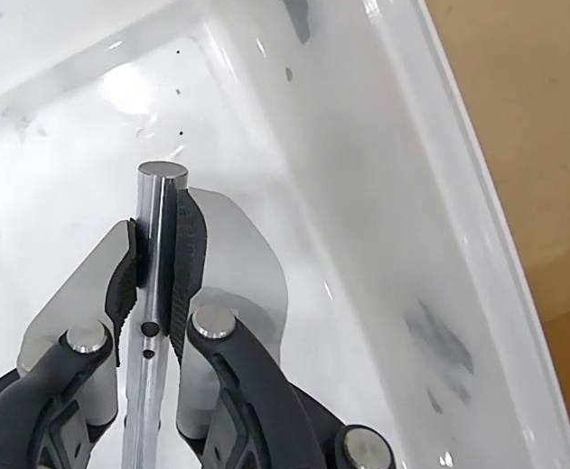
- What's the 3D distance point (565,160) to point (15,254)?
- 216 mm
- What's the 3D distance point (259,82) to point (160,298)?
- 87 mm
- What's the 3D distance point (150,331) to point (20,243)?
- 80 mm
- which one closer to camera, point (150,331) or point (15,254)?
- Point (150,331)
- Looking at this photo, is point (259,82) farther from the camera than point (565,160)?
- No
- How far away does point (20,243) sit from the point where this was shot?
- 158 mm
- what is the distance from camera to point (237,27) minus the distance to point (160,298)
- 35 mm
